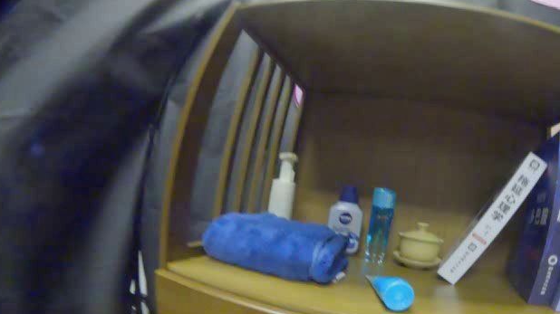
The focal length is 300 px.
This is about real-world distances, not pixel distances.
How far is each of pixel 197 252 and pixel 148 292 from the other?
0.496 m

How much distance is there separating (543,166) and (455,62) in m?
0.220

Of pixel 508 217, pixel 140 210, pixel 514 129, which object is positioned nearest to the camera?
pixel 508 217

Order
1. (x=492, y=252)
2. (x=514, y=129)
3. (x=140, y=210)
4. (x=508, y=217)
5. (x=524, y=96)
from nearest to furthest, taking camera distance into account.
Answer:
(x=508, y=217) < (x=524, y=96) < (x=492, y=252) < (x=514, y=129) < (x=140, y=210)

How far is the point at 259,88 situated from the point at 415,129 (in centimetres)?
32.3

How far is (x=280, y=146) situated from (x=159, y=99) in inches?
15.37

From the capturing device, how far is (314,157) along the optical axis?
631mm

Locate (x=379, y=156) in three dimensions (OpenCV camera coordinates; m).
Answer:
(0.198, -0.005, 0.578)

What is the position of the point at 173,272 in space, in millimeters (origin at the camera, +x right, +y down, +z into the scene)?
(-128, 136, 296)

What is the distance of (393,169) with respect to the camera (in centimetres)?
56.0

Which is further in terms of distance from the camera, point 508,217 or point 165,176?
point 165,176

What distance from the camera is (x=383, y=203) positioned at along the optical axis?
46.0cm

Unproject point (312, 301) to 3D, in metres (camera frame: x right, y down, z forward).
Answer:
(0.024, 0.155, 0.248)

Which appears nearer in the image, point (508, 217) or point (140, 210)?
point (508, 217)

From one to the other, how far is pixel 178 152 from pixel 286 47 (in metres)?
0.273

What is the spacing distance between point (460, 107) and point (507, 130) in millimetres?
117

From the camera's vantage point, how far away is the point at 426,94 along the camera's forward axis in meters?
0.519

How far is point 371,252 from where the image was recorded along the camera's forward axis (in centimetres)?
46.1

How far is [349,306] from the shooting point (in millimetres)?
240

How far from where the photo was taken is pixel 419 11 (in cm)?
28.8

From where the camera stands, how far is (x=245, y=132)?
0.464 meters

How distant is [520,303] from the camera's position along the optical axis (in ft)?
0.750

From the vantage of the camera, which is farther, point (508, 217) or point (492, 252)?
point (492, 252)
